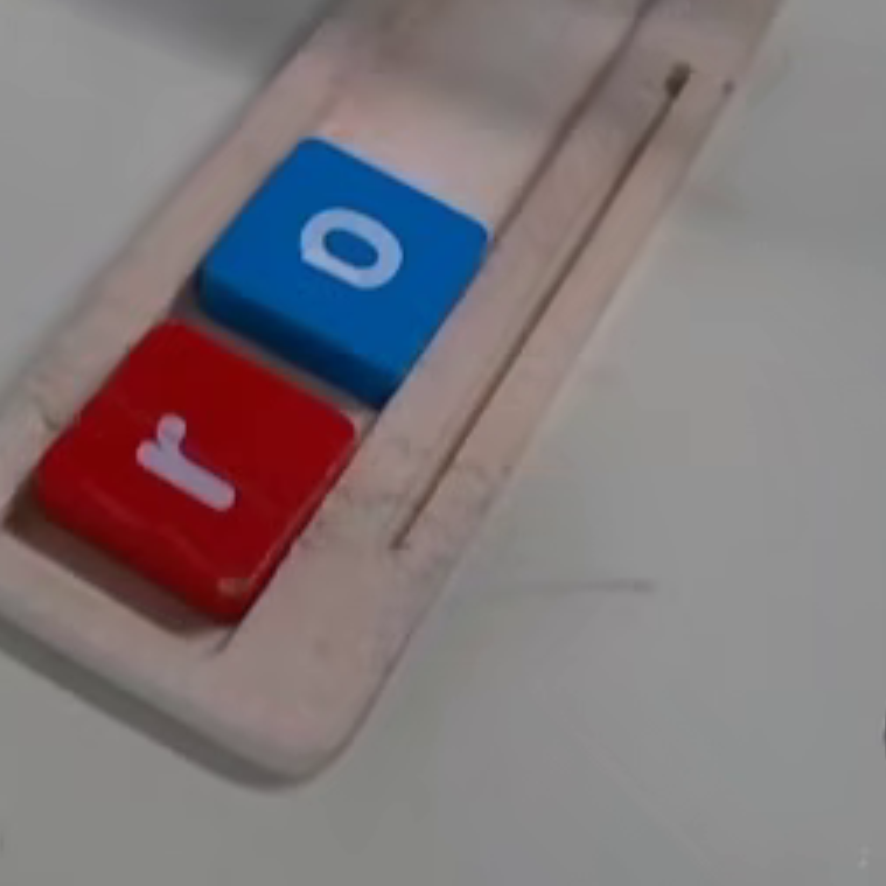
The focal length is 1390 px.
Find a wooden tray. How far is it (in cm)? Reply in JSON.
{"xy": [534, 54], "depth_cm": 21.5}
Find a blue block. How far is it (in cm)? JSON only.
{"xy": [341, 267], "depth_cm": 18.9}
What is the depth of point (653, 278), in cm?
20.4
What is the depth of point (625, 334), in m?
0.199
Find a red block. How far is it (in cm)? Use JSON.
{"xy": [201, 457], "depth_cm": 17.3}
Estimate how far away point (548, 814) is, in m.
0.166
